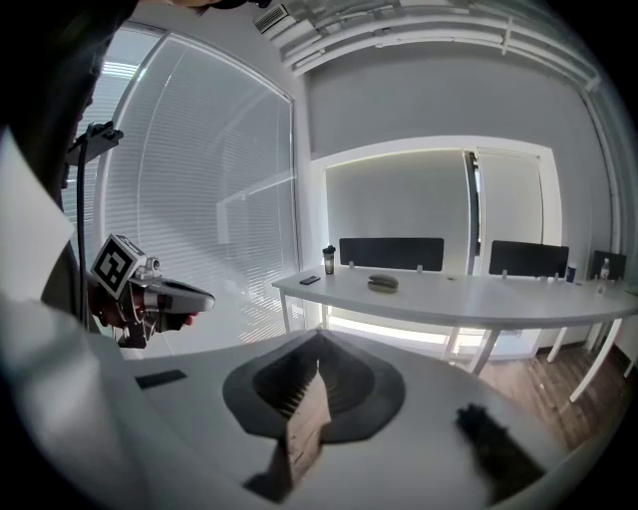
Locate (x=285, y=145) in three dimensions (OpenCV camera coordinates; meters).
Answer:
(-0.295, -0.919, 1.078)

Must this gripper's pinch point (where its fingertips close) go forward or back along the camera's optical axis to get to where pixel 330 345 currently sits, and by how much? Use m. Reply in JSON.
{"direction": "back", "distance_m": 0.018}

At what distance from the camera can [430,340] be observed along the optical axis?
44.33 inches

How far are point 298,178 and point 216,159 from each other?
683 millimetres

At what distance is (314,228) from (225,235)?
82.8 centimetres

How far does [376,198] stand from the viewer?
125.6cm

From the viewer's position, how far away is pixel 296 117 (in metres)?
1.108

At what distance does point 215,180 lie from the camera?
67.4cm

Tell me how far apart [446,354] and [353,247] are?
1216 millimetres

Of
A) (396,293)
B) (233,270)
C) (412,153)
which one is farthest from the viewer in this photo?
(412,153)

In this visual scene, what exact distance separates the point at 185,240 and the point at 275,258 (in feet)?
1.955

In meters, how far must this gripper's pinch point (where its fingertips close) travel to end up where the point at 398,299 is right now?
0.671

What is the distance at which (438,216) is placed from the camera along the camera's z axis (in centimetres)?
102.2

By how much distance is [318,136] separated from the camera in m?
1.282

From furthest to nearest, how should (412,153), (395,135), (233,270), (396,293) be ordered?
1. (412,153)
2. (395,135)
3. (233,270)
4. (396,293)

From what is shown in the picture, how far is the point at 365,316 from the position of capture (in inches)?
57.48

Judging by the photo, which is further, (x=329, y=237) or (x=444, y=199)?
(x=329, y=237)

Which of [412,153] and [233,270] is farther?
[412,153]

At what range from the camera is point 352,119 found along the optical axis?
1089 millimetres

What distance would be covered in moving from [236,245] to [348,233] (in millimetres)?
995

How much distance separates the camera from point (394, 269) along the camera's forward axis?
1.091 meters

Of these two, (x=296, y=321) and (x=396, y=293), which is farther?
(x=296, y=321)

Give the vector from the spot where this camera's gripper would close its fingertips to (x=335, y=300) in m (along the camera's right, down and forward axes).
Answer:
(0.080, 0.171, 0.626)

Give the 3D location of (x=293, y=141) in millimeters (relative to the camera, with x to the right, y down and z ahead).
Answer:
(-241, -1008, 1136)

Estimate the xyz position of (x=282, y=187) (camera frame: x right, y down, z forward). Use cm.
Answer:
(-29.9, -53.2, 110.0)

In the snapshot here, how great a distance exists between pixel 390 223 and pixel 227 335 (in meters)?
1.462

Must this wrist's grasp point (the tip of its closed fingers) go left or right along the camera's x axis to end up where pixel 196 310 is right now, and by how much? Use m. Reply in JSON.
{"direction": "left", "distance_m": 0.187}
